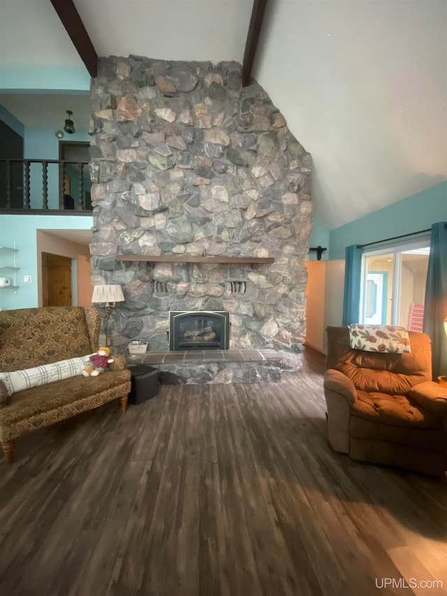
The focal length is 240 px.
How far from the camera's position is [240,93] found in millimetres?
3479

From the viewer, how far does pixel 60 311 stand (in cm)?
260

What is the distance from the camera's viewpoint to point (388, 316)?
3.62m

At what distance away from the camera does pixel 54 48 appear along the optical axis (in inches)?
127

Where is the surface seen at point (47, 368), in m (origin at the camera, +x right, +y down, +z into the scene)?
(-1.70, 0.68, 2.29)

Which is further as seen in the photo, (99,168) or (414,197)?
(99,168)

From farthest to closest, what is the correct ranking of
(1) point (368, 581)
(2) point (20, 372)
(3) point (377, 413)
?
(2) point (20, 372)
(3) point (377, 413)
(1) point (368, 581)

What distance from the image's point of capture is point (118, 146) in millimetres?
3395

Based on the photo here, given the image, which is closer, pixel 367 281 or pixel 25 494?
pixel 25 494

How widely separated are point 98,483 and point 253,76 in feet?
16.5

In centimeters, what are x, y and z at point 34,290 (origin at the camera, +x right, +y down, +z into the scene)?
(-315, -13, 396)

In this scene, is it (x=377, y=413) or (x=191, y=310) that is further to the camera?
(x=191, y=310)

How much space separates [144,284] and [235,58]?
346cm

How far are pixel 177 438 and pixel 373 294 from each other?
370 cm

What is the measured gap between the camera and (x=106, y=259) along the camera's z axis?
342cm

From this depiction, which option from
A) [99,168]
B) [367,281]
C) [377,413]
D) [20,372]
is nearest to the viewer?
[377,413]

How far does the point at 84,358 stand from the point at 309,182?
3889 mm

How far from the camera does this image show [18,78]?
11.5 ft

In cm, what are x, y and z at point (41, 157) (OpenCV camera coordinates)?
(-395, -305, 516)

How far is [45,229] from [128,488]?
406 cm

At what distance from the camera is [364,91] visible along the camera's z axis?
2441mm

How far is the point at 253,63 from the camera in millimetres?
3242

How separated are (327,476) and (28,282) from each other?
4.82 m
